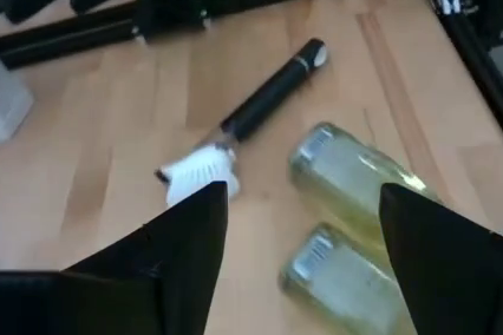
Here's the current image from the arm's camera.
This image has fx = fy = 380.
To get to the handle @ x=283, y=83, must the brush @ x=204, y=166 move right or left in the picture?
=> Right.
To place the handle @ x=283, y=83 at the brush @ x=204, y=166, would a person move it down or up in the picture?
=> Down.
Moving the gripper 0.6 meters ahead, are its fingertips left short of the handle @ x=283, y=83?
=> No.
